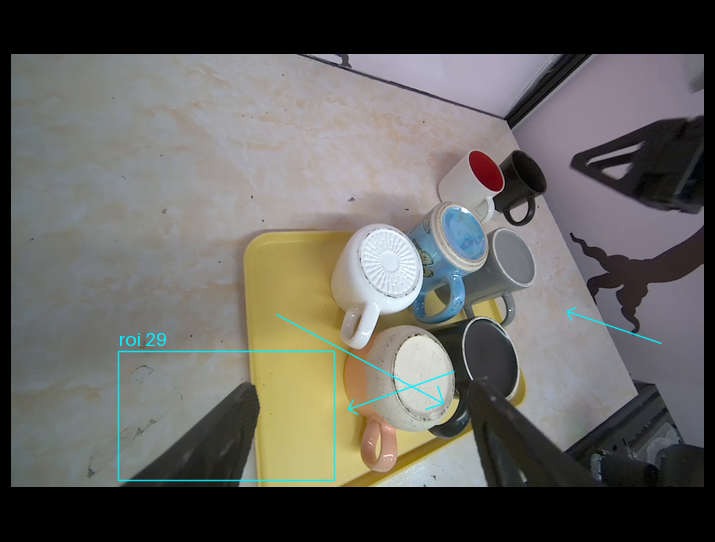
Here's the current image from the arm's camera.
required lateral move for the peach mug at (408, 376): right
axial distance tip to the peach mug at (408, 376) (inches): 3.4
